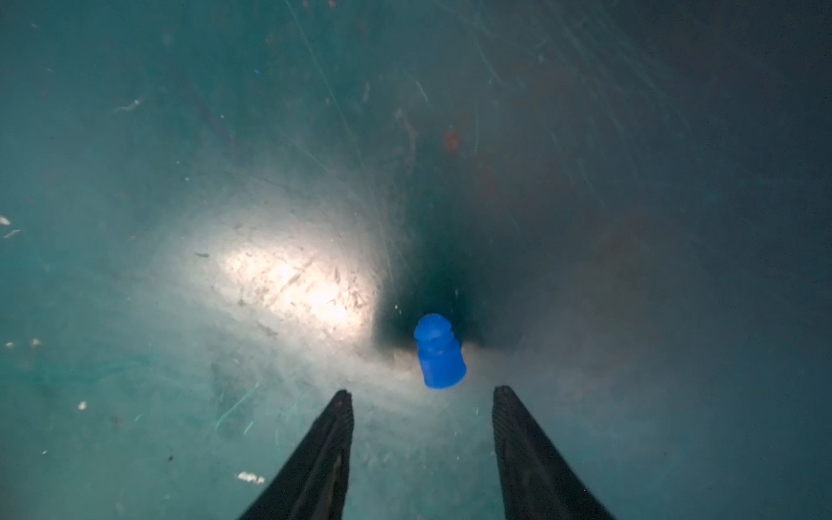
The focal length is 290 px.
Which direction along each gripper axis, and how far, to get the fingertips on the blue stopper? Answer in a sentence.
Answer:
Relative to the jaws and in their own frame, the blue stopper is 0.9 centimeters to the right, 0.6 centimeters up and 1.1 centimeters forward.
